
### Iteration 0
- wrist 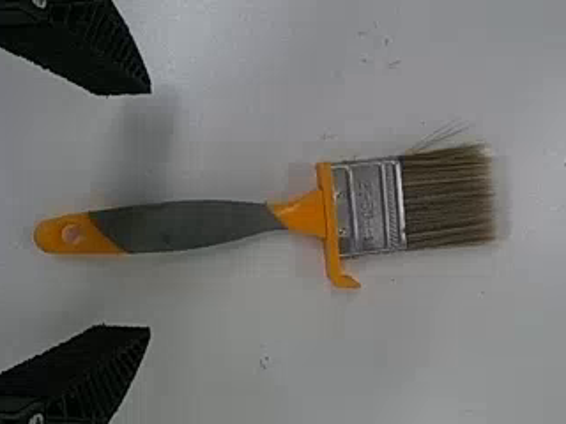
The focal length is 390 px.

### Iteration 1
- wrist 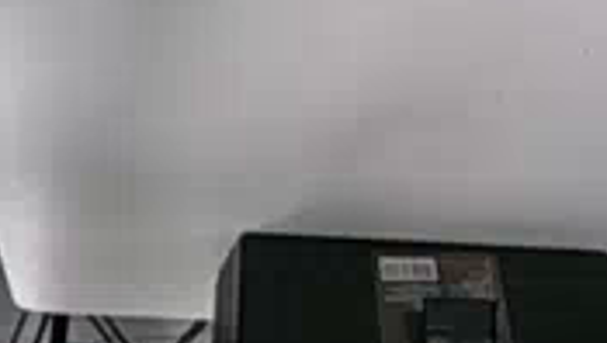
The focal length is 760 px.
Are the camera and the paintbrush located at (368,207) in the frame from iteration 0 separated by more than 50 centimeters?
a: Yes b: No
b
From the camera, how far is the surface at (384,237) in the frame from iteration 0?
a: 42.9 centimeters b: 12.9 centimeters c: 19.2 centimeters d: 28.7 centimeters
c
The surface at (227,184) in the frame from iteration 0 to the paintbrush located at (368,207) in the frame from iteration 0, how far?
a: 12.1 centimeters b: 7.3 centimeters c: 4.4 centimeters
b
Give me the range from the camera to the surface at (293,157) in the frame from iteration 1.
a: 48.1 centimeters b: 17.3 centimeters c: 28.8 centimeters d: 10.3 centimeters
a
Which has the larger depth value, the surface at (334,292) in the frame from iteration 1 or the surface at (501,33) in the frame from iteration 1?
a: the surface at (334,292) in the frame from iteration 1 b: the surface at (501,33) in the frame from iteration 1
a
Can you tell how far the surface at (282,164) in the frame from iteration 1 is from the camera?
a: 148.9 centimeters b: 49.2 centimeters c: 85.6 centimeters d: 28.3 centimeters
b
